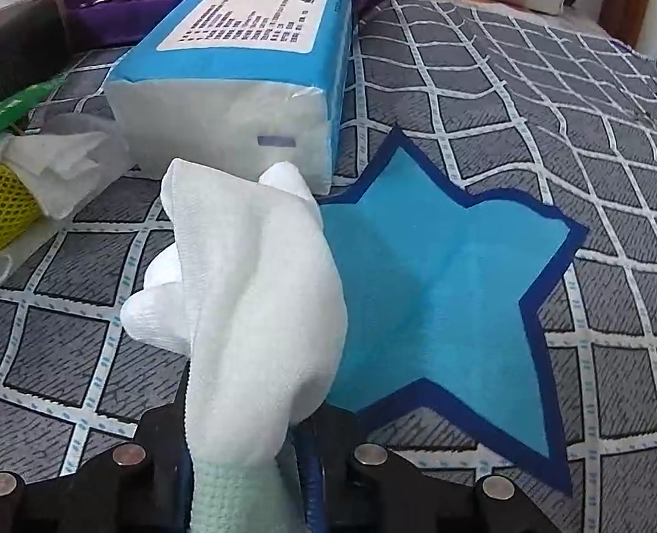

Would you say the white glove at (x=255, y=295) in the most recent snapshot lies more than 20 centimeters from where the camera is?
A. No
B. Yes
A
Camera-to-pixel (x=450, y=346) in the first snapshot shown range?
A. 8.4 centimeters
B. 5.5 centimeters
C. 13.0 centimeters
C
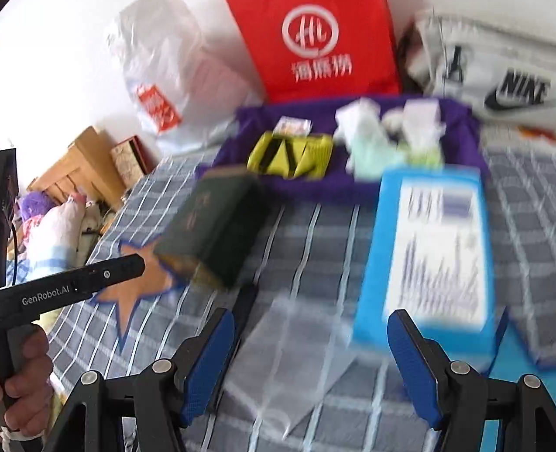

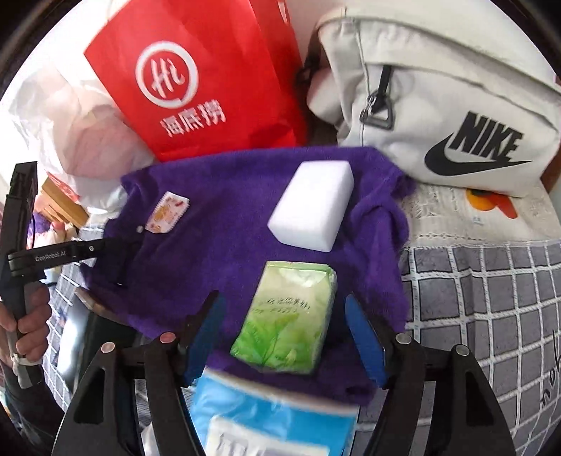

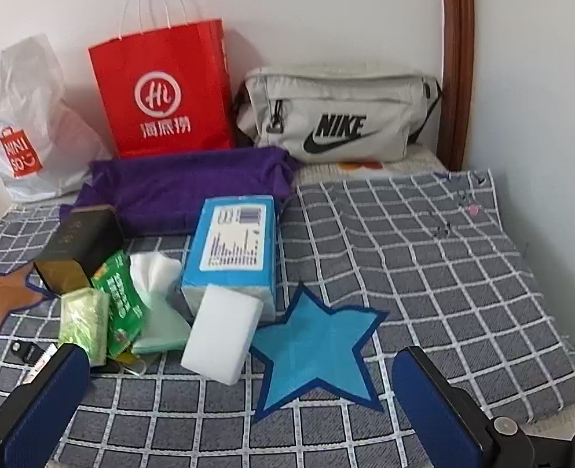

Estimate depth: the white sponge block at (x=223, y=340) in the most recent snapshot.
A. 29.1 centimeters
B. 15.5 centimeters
A
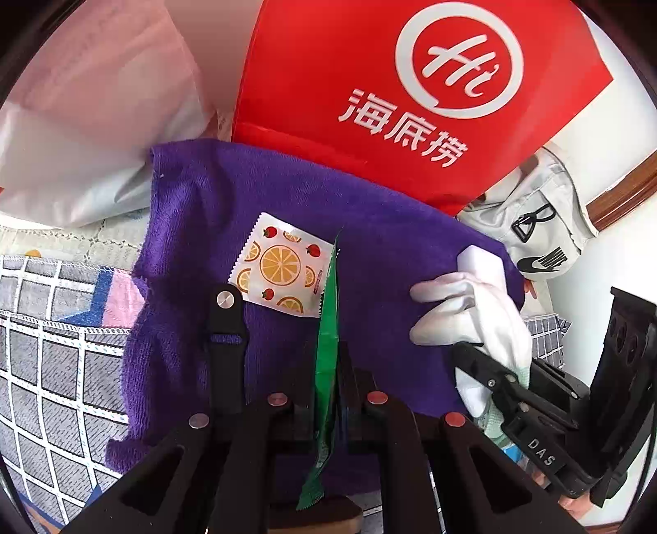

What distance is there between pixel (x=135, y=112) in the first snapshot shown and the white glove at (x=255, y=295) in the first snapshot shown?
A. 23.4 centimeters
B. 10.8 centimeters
B
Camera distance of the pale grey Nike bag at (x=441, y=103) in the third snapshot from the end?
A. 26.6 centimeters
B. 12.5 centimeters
B
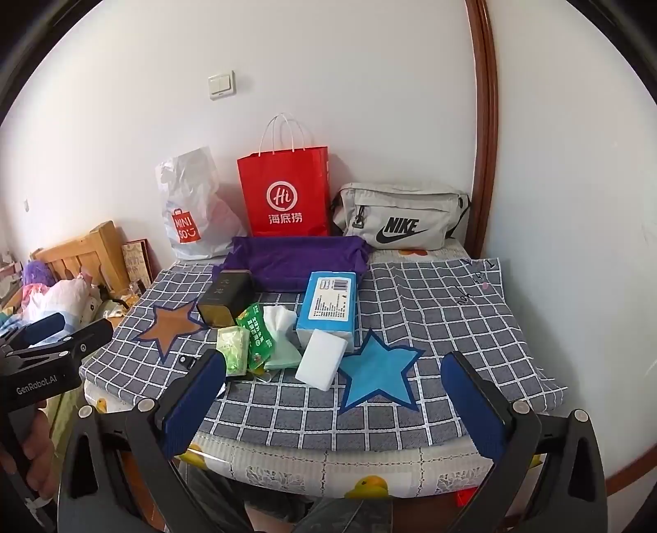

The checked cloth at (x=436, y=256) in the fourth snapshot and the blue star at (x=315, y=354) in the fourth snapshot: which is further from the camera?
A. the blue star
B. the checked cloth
B
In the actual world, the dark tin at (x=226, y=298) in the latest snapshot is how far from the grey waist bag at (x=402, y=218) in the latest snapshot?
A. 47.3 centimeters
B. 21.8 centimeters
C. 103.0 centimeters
A
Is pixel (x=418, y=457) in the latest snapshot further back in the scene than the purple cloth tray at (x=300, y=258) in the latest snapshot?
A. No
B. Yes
A
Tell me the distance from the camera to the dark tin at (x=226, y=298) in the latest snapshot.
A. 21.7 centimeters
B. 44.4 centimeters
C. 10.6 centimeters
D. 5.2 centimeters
B
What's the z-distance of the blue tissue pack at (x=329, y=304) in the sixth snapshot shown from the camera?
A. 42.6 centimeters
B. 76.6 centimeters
A
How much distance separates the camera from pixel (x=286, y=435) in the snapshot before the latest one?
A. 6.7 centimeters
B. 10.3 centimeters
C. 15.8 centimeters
A
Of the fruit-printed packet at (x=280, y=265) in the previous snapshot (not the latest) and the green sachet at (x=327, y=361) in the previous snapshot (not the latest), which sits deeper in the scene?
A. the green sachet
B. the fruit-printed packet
B
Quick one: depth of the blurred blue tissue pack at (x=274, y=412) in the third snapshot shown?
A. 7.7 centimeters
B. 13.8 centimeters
A
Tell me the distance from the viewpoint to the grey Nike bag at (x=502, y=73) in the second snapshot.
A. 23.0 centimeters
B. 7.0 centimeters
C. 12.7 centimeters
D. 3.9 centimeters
A
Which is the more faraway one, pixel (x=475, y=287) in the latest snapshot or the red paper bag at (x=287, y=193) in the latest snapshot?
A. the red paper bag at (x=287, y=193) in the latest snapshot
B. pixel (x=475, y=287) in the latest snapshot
A
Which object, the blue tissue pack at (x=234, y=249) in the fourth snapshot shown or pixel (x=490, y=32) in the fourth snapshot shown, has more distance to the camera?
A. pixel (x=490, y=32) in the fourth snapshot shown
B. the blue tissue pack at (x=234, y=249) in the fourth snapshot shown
A
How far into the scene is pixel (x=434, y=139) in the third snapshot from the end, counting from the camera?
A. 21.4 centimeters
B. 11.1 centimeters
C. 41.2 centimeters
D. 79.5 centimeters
D
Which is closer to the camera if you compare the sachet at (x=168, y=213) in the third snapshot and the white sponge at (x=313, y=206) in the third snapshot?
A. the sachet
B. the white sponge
B
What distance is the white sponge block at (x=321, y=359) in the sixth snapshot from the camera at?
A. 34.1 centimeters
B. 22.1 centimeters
A
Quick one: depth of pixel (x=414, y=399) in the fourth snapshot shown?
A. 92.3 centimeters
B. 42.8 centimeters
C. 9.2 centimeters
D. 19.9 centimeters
C
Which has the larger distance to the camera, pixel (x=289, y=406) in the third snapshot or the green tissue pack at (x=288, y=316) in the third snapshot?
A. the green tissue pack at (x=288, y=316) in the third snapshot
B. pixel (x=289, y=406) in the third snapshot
A
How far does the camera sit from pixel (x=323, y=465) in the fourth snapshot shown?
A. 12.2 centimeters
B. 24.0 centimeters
B
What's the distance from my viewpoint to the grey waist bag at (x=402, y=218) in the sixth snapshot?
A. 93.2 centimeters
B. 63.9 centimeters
B
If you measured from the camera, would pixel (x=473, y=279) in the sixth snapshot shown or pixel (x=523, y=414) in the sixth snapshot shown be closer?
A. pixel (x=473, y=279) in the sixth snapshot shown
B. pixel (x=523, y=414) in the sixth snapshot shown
B
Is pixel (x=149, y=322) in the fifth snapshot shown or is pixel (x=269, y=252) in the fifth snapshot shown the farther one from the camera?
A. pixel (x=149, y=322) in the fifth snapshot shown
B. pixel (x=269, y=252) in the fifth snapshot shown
B
